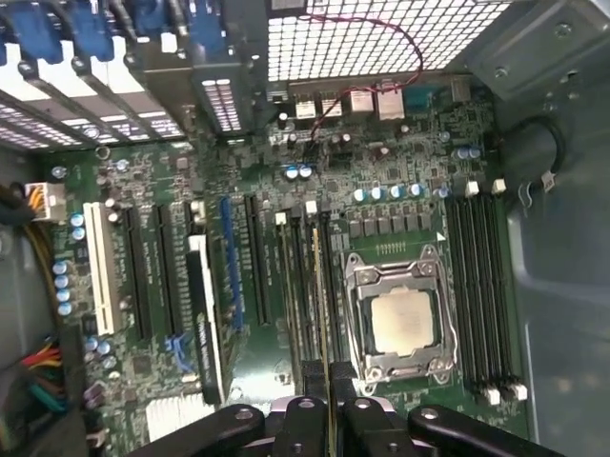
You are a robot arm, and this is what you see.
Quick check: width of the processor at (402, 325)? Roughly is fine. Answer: 4 cm.
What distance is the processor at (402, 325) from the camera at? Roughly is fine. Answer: 27 cm.
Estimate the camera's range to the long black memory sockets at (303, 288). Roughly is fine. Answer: 27 cm.
